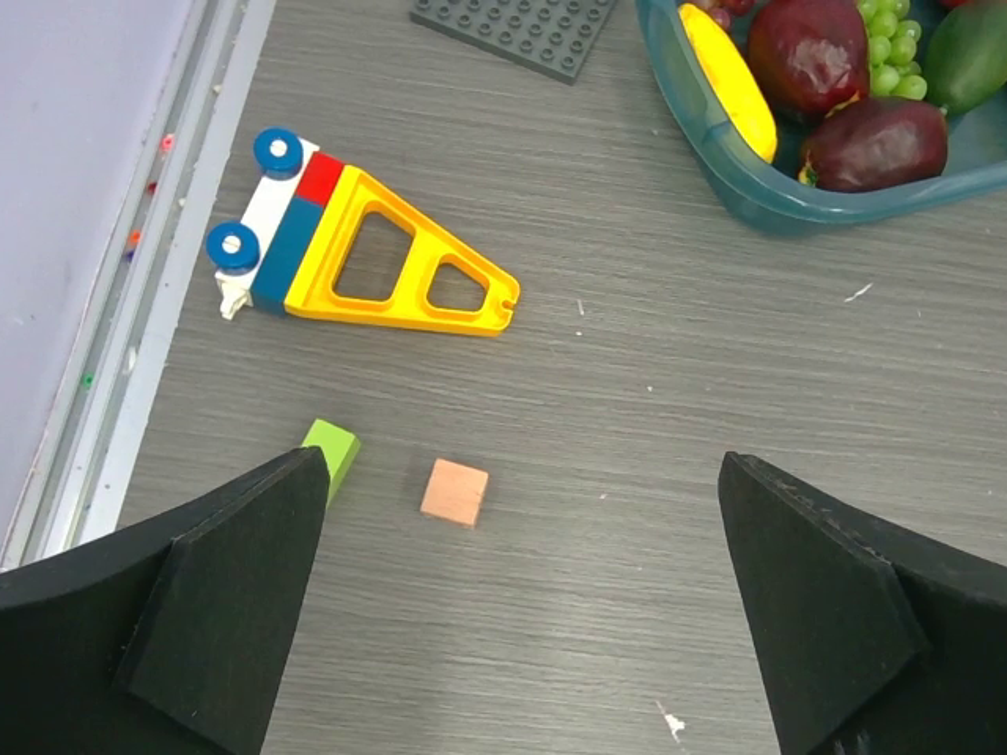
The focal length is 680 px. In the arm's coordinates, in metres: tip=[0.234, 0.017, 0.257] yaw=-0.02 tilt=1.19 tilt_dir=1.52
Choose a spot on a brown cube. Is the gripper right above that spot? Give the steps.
Brown cube: pixel (457, 486)
Spot straight below the gripper: (497, 548)
Error right in the picture ≈ -0.023 m
Error up in the picture ≈ 0.030 m
Picture right, in the arm's axes = (cos(yaw), sin(yaw)) = (cos(-0.02), sin(-0.02)) = (1.000, -0.020)
Picture up, in the arm's axes = (-sin(yaw), cos(yaw)) = (0.020, 1.000)
Move = error right · picture right + error up · picture up = -0.023 · (1.000, -0.020) + 0.030 · (0.020, 1.000) = (-0.022, 0.030) m
Target = tip + move = (0.234, 0.017) + (-0.022, 0.030) = (0.212, 0.047) m
Distance to move = √((-0.022)² + 0.030²) = 0.037 m
Lined up (within 0.02 m)? 0.037 ≥ 0.02, so no
